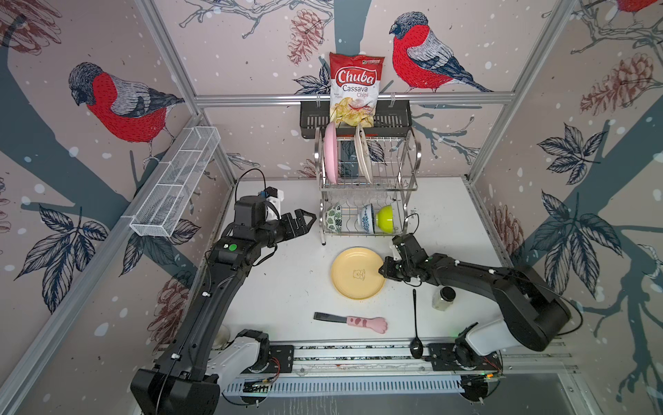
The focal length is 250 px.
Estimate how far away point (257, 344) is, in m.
0.632
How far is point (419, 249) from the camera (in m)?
0.726
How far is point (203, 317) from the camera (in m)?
0.423
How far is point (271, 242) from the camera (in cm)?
61.0
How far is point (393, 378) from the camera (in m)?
0.723
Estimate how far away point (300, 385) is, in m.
0.711
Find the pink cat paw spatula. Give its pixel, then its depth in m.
(377, 324), 0.794 m
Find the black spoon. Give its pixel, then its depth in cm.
(416, 350), 75.9 cm
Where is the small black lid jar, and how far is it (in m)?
(438, 303), 0.796 m
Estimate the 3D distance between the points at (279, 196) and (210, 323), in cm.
33.9
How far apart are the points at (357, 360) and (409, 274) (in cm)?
30.1
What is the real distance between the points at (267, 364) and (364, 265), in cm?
43.5
